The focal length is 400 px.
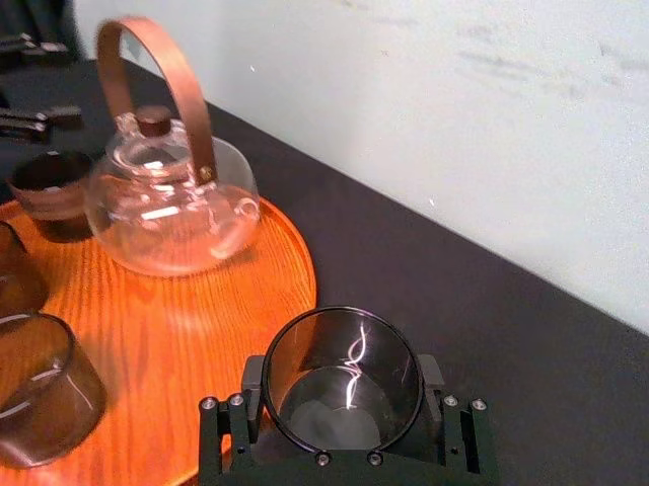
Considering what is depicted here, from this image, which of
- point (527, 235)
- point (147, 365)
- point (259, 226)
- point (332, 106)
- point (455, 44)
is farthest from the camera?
point (332, 106)

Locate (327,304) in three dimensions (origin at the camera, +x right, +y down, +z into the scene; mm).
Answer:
(0, 45, 329)

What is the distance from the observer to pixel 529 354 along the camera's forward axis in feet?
0.97

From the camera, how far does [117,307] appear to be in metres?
0.32

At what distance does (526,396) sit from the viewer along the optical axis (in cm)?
27.2

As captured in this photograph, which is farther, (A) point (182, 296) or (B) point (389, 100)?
(B) point (389, 100)

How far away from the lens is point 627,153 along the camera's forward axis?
10.68 inches

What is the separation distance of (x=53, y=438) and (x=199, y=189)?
177mm

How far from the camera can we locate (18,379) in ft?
0.83

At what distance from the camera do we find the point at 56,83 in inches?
26.22

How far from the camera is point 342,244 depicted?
0.38m

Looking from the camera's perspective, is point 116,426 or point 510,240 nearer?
point 116,426

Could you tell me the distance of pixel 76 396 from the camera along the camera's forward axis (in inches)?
8.67

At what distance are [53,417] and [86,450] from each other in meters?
0.04

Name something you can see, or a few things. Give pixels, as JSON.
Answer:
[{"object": "glass", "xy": [344, 378]}]

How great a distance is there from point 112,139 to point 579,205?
0.55 metres

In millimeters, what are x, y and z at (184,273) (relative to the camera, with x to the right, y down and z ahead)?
(-115, 20, 323)

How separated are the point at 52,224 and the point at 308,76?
29.8cm
